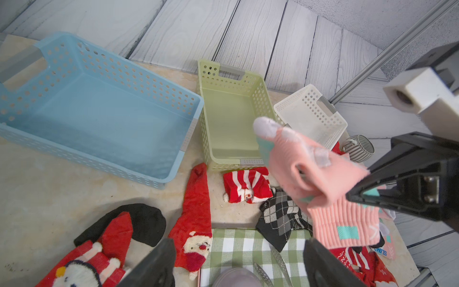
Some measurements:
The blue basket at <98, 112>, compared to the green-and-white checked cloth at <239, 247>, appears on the left side in the image.
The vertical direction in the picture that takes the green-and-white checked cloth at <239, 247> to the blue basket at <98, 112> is up.
